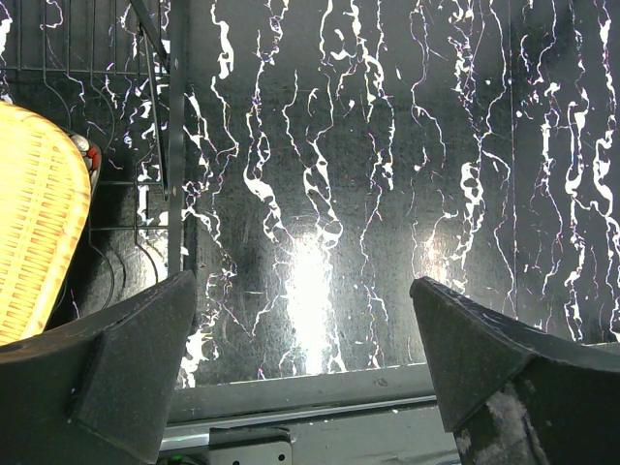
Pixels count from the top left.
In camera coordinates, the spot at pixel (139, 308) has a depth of 10 centimeters.
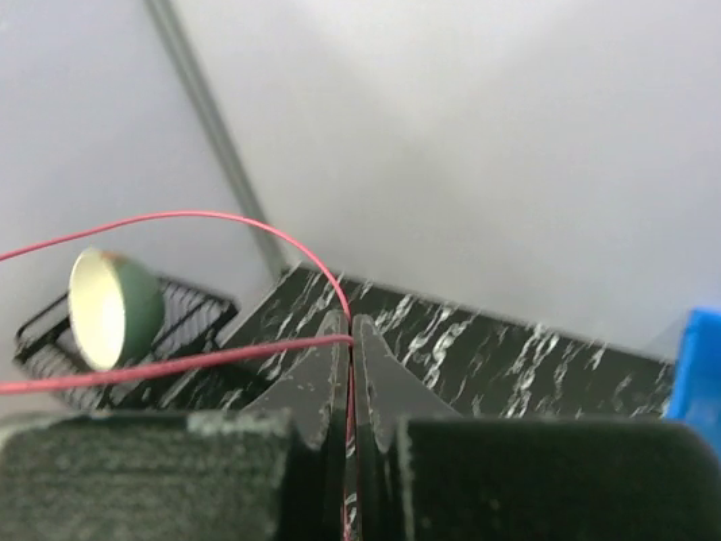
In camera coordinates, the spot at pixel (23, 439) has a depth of 3 centimeters.
